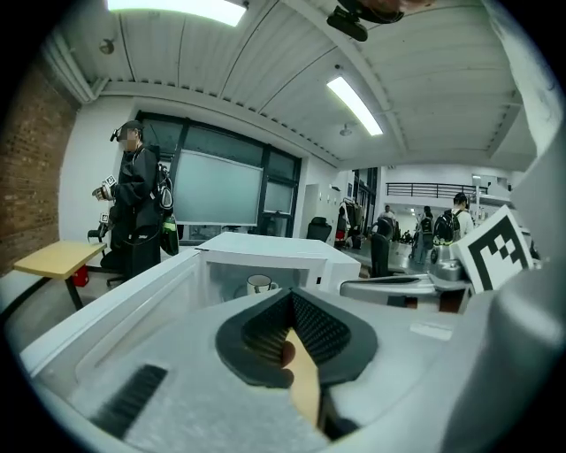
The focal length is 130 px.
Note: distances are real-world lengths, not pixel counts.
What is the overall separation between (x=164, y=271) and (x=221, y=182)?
2367 mm

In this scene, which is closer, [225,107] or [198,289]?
[198,289]

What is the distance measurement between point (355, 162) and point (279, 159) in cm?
199.8

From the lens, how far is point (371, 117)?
1.222 metres

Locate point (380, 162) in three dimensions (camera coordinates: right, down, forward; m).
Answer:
(2.252, -1.494, 2.571)

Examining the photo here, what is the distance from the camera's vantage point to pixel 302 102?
158.6 cm

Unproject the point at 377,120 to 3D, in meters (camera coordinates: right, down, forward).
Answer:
(1.208, -1.377, 1.267)

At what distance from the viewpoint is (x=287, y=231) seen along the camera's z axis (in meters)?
3.125

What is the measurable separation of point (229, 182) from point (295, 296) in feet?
8.264

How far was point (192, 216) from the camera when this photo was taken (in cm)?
196.2

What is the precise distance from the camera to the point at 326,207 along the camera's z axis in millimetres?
2811

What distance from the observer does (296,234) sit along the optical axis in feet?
9.807

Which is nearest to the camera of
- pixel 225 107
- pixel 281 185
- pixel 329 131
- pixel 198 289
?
pixel 198 289

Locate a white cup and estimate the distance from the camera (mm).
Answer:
[259, 283], 378 mm

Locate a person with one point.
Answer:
(134, 208)

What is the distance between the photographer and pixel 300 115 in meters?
1.904

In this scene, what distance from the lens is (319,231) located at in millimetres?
2276

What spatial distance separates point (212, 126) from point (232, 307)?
9.397 ft

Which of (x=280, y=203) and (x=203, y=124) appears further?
(x=280, y=203)
